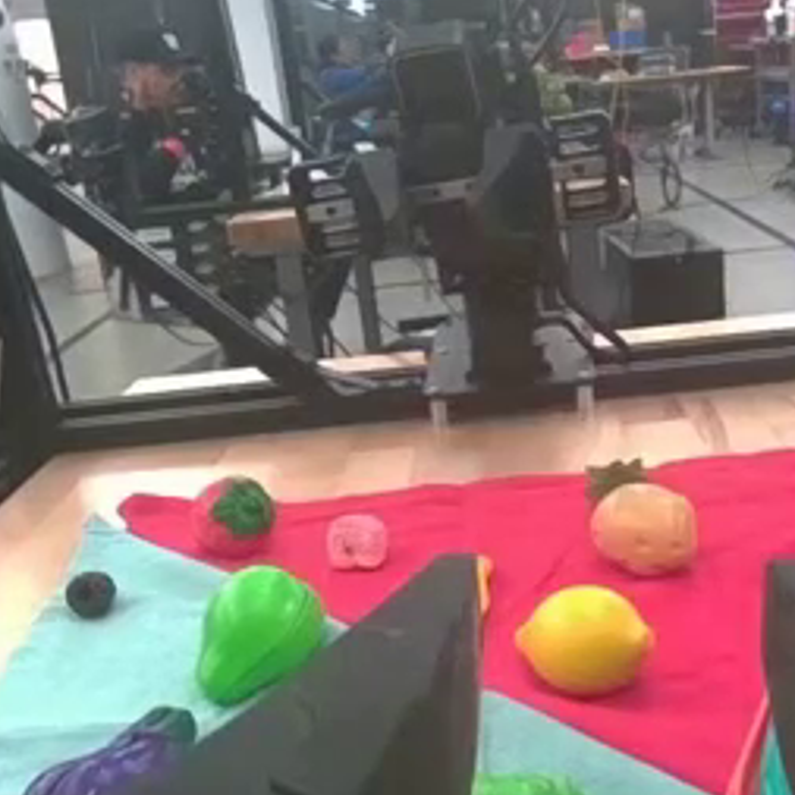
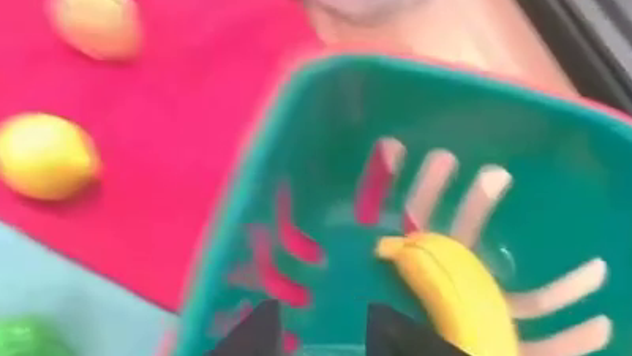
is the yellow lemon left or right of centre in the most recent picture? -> Left
